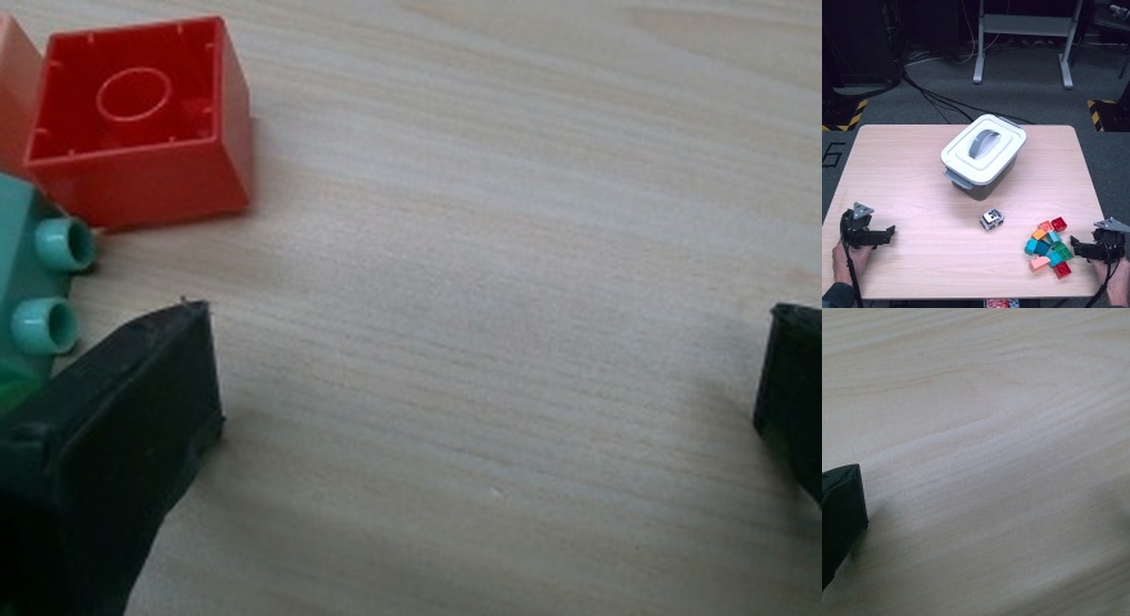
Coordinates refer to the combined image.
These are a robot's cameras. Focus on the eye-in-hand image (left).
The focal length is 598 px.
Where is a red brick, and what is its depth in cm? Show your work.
Position in the image: (146, 115)
Edge pixels: (124, 29), (146, 225)
Span in the image = √((146 − 124)² + (225 − 29)²) = 197 px
Real span ≈ 3.6 cm
Distance = focal length × real span / span in the image = 598 × 3.6 / 197 = 10.9 cm
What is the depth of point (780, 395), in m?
0.081
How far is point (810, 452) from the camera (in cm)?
7.6
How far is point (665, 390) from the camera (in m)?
0.101
